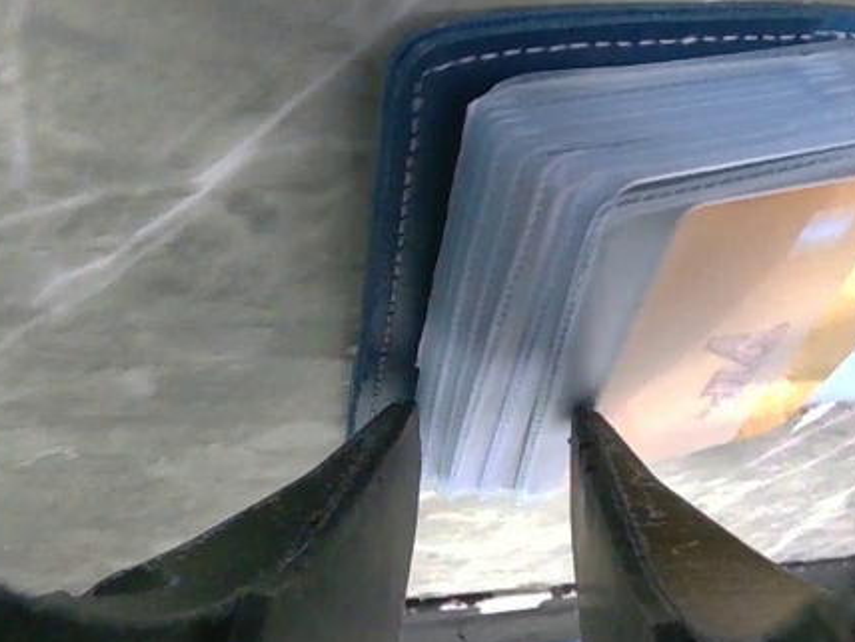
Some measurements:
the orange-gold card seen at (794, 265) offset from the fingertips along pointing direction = 8 mm
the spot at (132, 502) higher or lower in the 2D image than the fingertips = lower
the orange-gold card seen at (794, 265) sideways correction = 46 mm right
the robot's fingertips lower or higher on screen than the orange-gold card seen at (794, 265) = lower
